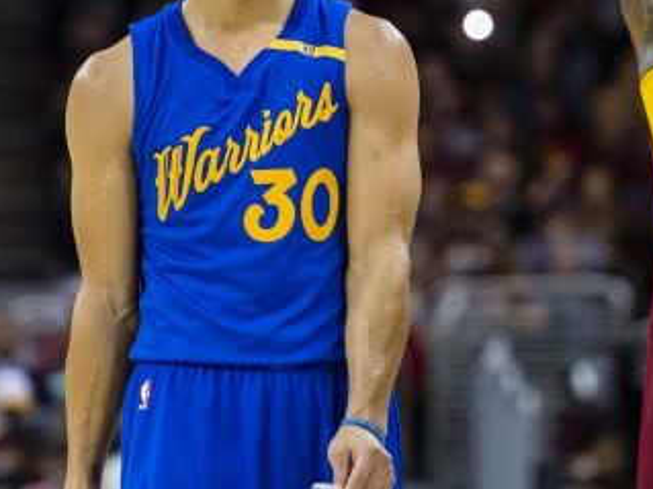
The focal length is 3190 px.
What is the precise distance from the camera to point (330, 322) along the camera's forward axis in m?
7.02

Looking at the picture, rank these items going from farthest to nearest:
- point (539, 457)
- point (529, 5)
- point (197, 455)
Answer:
point (529, 5), point (539, 457), point (197, 455)

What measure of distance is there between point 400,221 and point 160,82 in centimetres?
63

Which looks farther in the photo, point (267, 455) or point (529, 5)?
point (529, 5)

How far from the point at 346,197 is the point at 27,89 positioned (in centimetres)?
1669

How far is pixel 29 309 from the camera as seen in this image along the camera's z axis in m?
20.3

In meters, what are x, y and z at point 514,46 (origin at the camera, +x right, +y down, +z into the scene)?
(1.27, -1.34, 21.49)

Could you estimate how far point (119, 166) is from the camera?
281 inches

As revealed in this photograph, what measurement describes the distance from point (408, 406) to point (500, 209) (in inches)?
63.3

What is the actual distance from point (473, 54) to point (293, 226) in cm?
1449

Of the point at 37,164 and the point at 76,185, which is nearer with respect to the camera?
the point at 76,185

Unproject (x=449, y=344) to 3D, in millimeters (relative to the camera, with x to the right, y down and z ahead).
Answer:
(740, 605, 19233)

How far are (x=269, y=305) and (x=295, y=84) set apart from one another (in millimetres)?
497

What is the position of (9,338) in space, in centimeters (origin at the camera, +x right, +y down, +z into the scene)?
(-182, 54, 1850)

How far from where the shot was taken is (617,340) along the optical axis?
63.2 ft

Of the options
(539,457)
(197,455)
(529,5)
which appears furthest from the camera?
(529,5)

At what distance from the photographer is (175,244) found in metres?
7.07

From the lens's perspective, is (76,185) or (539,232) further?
(539,232)

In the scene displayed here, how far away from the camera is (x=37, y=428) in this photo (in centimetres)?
1732

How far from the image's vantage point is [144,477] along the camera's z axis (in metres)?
7.05

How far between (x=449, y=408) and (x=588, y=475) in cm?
213

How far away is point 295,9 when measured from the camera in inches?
283

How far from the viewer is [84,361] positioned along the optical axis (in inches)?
281
